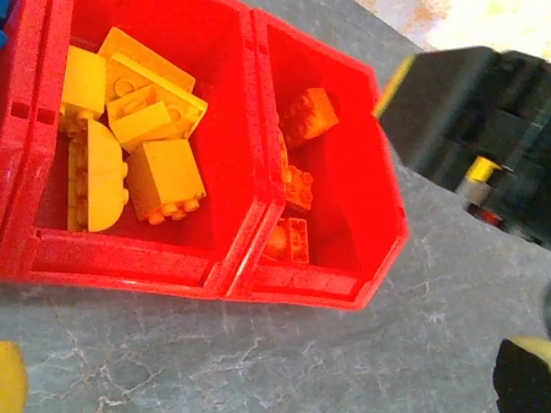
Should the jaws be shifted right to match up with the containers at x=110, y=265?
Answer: no
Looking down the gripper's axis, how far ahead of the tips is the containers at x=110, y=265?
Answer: 12.4 cm
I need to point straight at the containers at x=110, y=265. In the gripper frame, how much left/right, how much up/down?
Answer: 7.2 cm to the left, 6.5 cm down
